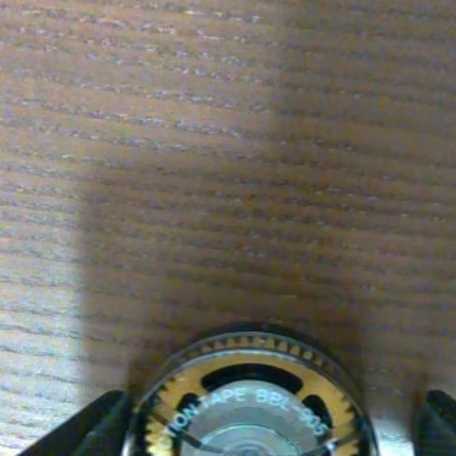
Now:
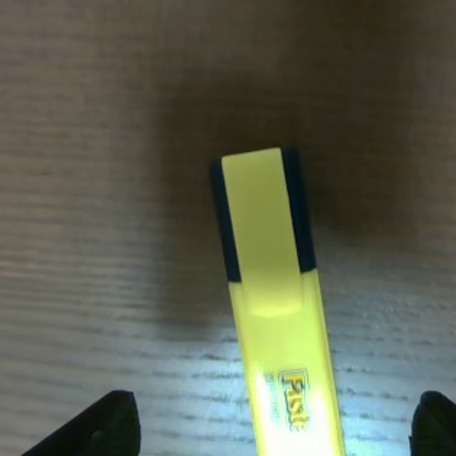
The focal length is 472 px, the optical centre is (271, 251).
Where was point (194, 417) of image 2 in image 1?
out of view
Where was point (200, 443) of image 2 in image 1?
out of view
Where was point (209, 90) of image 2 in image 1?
out of view
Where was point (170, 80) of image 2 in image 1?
out of view
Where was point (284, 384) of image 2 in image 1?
out of view
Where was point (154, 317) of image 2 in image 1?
out of view
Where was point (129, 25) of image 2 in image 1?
out of view
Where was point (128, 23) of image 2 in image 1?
out of view
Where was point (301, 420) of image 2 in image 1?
out of view
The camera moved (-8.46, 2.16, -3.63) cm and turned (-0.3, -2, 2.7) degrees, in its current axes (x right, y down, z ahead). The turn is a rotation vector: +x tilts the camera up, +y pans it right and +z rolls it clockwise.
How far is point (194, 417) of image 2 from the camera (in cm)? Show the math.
Match in image 1: out of view, so can't triangulate
Estimated depth: about 14.5 cm
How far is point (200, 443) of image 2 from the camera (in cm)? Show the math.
Match in image 1: out of view, so can't triangulate
Estimated depth: about 14.6 cm
